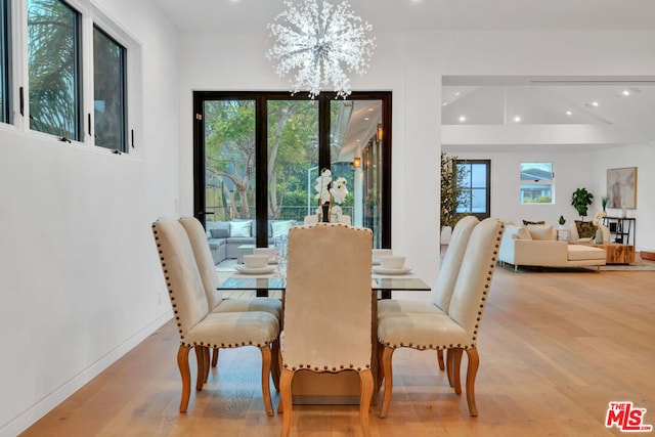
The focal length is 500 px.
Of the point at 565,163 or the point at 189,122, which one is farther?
the point at 565,163

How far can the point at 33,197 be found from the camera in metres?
2.57

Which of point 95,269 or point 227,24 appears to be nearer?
point 95,269

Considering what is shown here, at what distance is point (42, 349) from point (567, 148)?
516 inches

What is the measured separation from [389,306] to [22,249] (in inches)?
80.5

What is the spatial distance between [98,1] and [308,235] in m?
2.48

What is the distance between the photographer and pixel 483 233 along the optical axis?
259 centimetres

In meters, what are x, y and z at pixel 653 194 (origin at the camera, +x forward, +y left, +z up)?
(11.24, -7.37, 0.53)

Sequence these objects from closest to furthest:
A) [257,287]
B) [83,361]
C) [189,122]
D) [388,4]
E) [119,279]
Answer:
[257,287]
[83,361]
[119,279]
[388,4]
[189,122]

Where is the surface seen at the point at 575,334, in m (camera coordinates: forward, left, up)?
(4.36, -2.18, -1.02)

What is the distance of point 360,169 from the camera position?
5.68m

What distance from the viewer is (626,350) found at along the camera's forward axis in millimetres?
3863

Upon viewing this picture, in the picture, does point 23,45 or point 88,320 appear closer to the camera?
point 23,45

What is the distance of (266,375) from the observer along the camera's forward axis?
8.71ft

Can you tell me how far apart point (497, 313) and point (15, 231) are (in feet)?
14.4

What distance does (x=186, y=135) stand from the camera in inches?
214

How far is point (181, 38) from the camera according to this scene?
538 centimetres

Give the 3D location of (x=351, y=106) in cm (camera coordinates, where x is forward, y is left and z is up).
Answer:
(555, -27, 125)

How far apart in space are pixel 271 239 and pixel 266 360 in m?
3.01

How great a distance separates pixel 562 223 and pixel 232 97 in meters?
8.66

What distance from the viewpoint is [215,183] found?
5.59 meters

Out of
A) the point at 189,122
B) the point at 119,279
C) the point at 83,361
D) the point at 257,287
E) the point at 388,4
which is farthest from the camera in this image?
the point at 189,122

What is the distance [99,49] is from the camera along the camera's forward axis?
3695 millimetres
